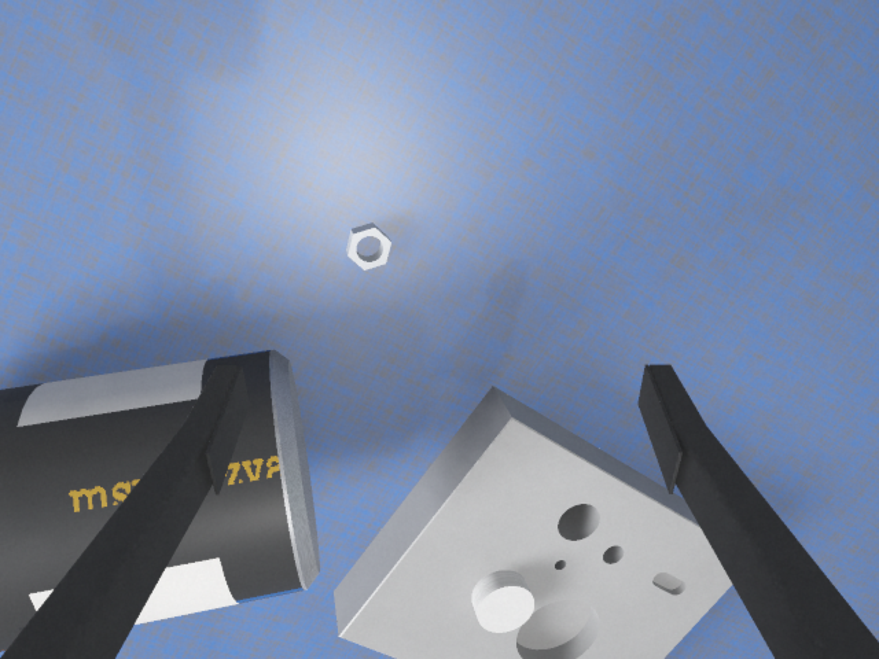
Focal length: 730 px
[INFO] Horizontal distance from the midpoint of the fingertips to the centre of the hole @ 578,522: 118 millimeters
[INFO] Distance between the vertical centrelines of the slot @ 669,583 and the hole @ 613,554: 33 millimeters
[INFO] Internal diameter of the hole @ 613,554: 9 millimeters
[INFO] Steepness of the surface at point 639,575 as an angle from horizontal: 0 deg
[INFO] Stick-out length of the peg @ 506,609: 9 millimeters
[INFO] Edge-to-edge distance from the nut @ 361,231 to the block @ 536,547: 67 millimeters
